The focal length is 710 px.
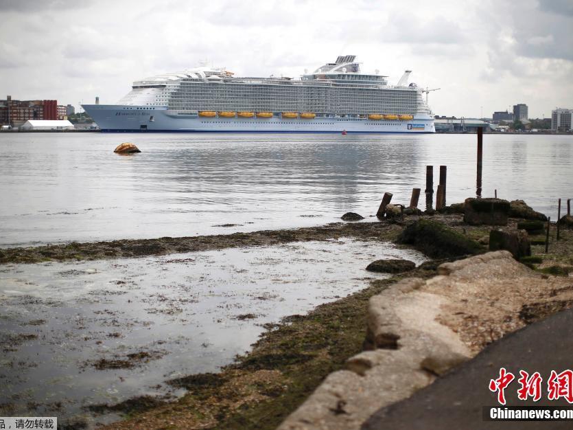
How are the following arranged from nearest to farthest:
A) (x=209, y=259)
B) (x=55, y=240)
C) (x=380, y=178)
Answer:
(x=209, y=259), (x=55, y=240), (x=380, y=178)

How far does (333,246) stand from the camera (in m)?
14.2

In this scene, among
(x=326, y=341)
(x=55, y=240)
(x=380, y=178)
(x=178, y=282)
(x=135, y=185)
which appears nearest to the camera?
(x=326, y=341)

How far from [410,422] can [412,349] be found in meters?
1.18

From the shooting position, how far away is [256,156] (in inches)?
2070

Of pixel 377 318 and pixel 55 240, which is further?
pixel 55 240

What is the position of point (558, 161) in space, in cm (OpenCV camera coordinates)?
(2002, -392, 5265)

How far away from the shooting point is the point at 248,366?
23.2ft

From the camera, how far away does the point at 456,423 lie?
15.3 feet

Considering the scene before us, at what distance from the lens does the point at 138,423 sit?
5.92m

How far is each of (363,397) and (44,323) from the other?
16.9 ft

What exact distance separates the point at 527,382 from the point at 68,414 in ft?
12.5

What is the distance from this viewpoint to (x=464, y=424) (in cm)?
469

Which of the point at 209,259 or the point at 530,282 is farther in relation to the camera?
the point at 209,259

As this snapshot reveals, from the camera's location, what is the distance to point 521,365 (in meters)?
5.64

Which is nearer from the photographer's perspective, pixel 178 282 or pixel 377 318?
pixel 377 318

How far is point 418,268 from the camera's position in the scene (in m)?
11.2

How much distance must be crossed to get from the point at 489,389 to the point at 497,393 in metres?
0.08

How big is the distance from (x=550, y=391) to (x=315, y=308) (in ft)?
14.1

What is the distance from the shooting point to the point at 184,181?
31993 millimetres

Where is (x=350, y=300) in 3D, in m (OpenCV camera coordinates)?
(0.85, 1.13, 9.48)

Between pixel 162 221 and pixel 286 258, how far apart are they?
6444 millimetres

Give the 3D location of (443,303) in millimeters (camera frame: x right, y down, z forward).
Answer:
(1569, 881, 7135)
